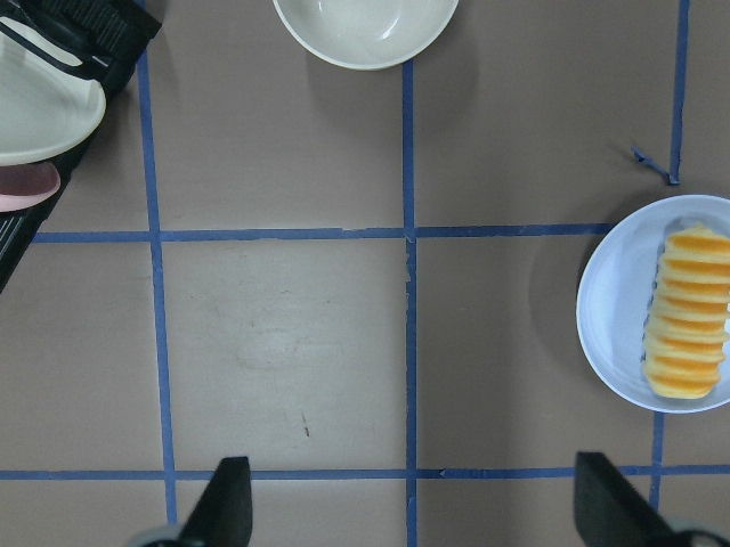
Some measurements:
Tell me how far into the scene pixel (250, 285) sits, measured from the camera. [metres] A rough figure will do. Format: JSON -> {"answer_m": 0.51}
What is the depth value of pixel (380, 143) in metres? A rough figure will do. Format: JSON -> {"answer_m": 0.49}
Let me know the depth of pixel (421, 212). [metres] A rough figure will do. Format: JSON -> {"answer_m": 0.49}
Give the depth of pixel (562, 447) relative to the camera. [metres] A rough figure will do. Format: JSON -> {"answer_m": 0.52}
